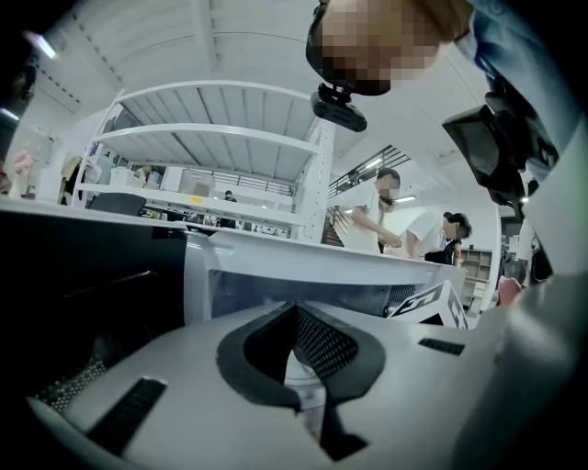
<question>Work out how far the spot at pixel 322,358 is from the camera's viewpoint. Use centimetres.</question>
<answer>The z-distance from the camera to the spot at pixel 322,358 is 7.0 cm.</answer>
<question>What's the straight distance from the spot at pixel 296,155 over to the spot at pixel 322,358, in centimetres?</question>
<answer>The distance from the spot at pixel 296,155 to the spot at pixel 322,358 is 94.6 cm.</answer>
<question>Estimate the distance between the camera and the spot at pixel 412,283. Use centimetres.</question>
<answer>Looking through the camera, the spot at pixel 412,283 is about 14.5 cm away.</answer>
